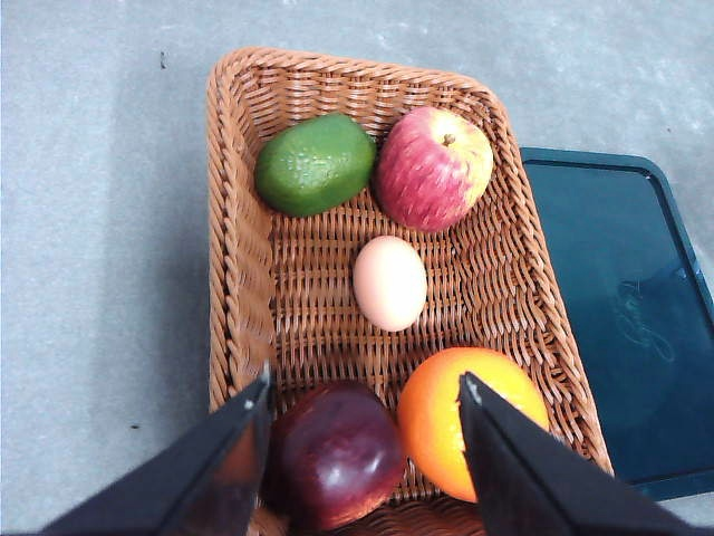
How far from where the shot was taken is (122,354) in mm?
281

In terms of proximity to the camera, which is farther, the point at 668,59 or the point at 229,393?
the point at 668,59

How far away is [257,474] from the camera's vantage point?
0.11m

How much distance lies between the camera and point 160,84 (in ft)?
1.18

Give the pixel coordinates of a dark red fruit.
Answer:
(334,450)

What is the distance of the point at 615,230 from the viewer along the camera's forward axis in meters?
0.42

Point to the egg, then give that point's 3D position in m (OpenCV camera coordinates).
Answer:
(388, 283), at (0.010, 0.009, 0.290)

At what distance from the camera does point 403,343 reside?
318mm

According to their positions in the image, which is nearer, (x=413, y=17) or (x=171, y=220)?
(x=171, y=220)

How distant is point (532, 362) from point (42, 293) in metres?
0.28

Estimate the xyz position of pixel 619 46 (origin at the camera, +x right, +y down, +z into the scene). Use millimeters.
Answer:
(263, -234, 539)

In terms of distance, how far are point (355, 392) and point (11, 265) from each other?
20.6cm

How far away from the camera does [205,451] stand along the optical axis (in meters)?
0.09

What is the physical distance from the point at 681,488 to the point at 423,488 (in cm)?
18.5

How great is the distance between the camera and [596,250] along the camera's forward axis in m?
0.41

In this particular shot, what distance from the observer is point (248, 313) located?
25.7cm

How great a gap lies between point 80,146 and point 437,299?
0.818 ft

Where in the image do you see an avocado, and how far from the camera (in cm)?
(315, 163), 29.0 cm

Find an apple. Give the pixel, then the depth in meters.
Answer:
(432, 169), 0.295 meters

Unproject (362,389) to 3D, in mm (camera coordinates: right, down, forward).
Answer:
(-5, 59, 246)
